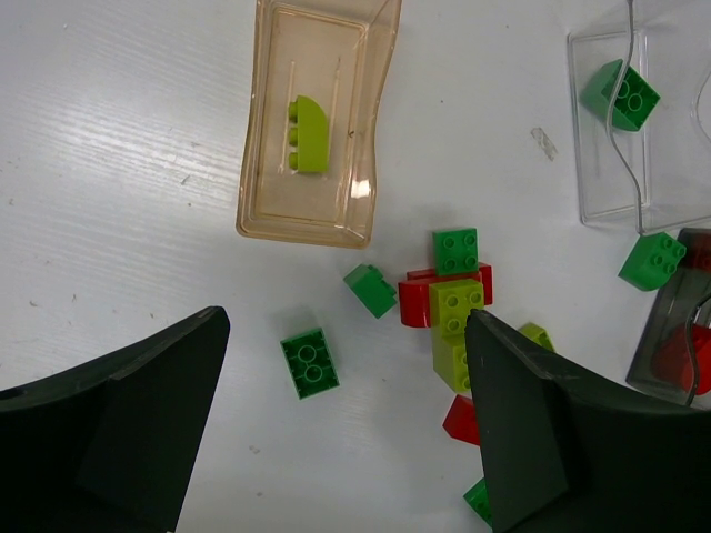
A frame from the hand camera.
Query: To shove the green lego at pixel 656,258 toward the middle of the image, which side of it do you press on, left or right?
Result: right
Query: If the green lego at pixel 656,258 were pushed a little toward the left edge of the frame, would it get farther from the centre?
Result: no
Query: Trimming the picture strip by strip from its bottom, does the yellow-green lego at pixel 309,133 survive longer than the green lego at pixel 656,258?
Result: yes
